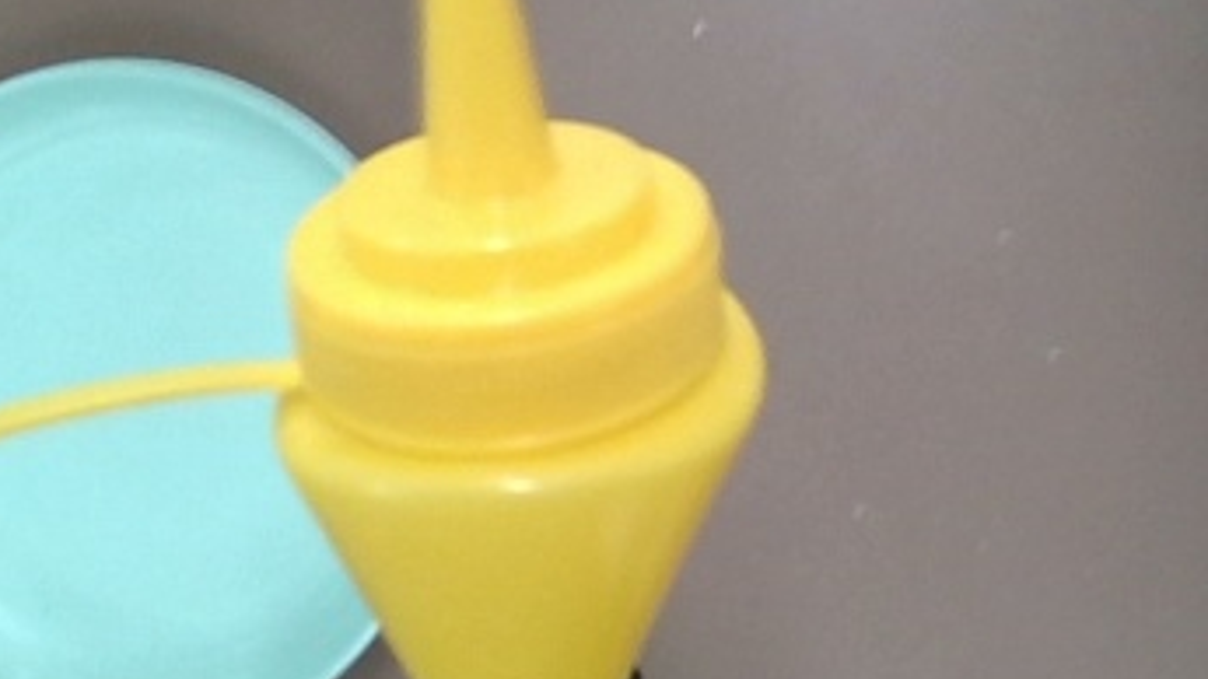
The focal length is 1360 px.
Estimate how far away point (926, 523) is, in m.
0.39
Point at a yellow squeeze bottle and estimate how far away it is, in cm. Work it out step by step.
Position in the image: (519, 421)
Endpoints: (284, 401), (697, 525)
Size in pixels = sqrt((697 - 284)^2 + (525 - 401)^2) = 431 px
Real size: about 3.7 cm
Distance from the camera = focal length * real size / size in pixels = 1360 * 3.7 / 431 = 11.7 cm
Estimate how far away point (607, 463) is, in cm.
11.0
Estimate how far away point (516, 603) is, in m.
0.11
